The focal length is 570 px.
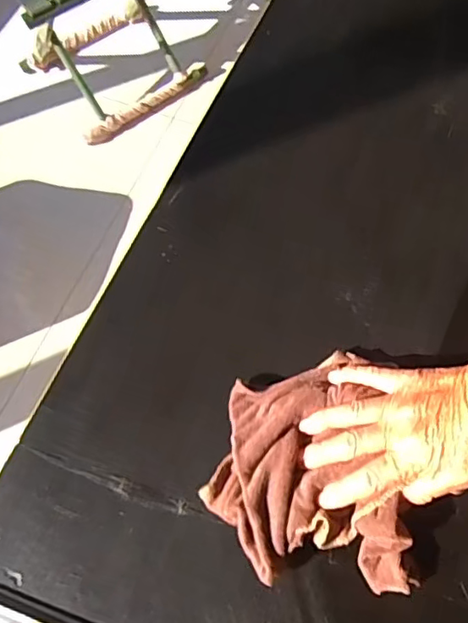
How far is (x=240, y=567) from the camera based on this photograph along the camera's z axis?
445mm

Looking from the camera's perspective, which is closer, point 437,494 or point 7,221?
point 437,494

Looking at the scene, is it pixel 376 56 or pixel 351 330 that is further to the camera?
pixel 376 56

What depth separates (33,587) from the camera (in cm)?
45.3

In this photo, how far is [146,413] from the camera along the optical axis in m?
0.51

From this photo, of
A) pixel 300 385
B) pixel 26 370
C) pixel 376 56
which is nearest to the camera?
pixel 300 385

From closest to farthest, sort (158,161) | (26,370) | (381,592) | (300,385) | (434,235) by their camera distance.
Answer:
(381,592), (300,385), (434,235), (26,370), (158,161)

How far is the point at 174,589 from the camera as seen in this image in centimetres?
44.2

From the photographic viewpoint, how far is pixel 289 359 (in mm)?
516

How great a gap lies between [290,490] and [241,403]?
3.42 inches

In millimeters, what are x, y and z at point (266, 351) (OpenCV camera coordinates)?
(31, 37, 520)

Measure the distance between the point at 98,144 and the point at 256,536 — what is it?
967 millimetres

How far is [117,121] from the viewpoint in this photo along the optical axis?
1.19 meters

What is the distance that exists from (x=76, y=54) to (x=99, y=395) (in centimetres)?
104.4

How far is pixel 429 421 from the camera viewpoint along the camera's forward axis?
416mm

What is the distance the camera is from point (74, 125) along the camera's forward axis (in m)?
1.18

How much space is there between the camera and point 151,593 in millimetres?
440

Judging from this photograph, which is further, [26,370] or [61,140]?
[61,140]

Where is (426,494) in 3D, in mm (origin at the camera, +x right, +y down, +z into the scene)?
(149, 142, 424)

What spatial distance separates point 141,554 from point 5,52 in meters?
1.15

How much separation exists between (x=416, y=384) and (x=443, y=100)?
0.35m

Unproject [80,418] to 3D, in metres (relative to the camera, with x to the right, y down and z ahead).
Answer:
(-0.130, 0.093, 0.506)

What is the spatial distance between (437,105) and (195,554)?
52.0 cm
